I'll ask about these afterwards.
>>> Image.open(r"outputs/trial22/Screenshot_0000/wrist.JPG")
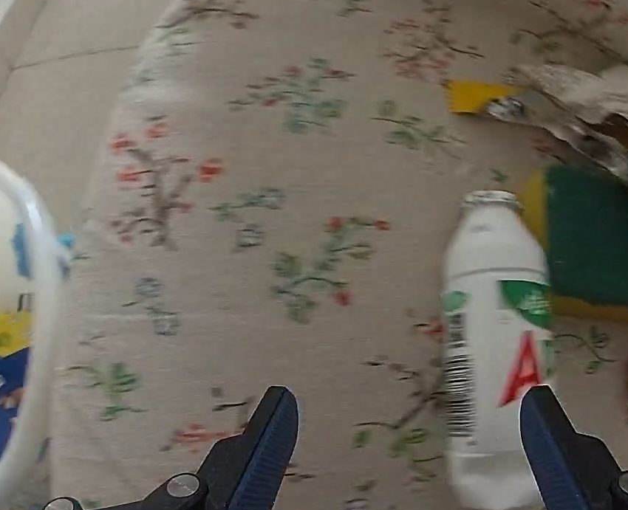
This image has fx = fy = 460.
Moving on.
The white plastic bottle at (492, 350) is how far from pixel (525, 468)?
~3.8 cm.
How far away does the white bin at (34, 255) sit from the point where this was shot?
~16.0 cm.
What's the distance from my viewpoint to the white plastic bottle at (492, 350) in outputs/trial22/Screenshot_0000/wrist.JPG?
~12.4 cm.
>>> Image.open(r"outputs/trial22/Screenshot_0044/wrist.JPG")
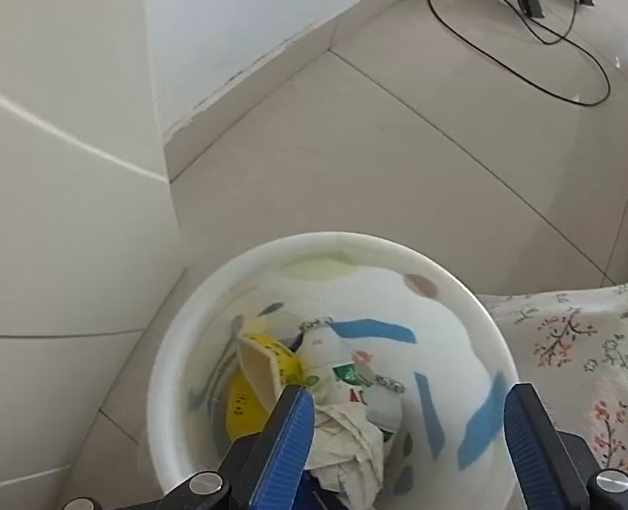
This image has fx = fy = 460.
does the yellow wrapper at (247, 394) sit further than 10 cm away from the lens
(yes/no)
Yes.
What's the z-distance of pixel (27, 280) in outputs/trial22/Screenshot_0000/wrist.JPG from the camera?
~15.6 cm.
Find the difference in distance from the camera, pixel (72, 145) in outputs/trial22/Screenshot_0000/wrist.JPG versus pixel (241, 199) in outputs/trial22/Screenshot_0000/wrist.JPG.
~33.2 cm.
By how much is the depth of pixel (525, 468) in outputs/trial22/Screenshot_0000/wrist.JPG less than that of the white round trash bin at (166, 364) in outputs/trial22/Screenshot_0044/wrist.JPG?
7.2 cm.
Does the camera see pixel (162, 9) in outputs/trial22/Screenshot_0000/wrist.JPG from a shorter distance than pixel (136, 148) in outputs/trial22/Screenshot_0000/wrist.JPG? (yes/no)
No.
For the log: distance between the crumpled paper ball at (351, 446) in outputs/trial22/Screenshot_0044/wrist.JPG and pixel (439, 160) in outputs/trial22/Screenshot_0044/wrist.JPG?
~45.7 cm.
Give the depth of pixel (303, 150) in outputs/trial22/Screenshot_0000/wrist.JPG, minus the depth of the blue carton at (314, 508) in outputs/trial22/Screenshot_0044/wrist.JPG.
-3.0 cm.
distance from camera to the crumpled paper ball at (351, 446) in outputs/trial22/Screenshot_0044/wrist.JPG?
~21.7 cm.
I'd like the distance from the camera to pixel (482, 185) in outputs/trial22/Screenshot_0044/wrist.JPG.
~58.5 cm.
